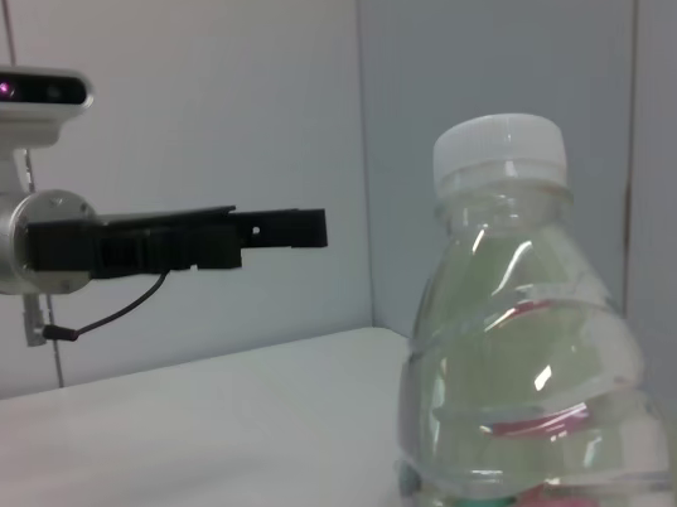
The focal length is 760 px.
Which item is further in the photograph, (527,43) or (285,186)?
(285,186)

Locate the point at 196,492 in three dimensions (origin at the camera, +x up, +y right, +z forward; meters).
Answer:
(-0.176, -0.105, 0.564)

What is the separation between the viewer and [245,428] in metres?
0.670

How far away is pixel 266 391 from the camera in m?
0.752

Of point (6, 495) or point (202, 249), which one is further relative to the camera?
point (6, 495)

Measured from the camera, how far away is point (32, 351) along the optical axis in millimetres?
780

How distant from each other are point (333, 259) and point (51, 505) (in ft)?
1.494

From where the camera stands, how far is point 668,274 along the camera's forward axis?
545 mm

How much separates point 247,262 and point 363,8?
0.316m

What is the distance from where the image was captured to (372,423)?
67.1 cm

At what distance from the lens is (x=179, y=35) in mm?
791

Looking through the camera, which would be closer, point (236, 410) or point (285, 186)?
point (236, 410)

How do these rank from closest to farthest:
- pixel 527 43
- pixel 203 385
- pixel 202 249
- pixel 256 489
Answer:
pixel 202 249, pixel 256 489, pixel 527 43, pixel 203 385

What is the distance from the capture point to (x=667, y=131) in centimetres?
53.3

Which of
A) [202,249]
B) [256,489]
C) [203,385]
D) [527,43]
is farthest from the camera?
[203,385]

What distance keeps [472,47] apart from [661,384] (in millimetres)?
340

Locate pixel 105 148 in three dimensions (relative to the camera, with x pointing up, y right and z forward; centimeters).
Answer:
(10.6, -23.6, 77.8)

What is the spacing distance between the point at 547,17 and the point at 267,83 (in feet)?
1.094

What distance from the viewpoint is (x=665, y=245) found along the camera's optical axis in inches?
21.47

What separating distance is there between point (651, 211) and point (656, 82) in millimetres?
90

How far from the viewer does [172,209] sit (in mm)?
820

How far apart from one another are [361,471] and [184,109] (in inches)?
16.83

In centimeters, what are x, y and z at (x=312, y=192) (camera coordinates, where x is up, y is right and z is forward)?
(7.2, -3.1, 89.4)
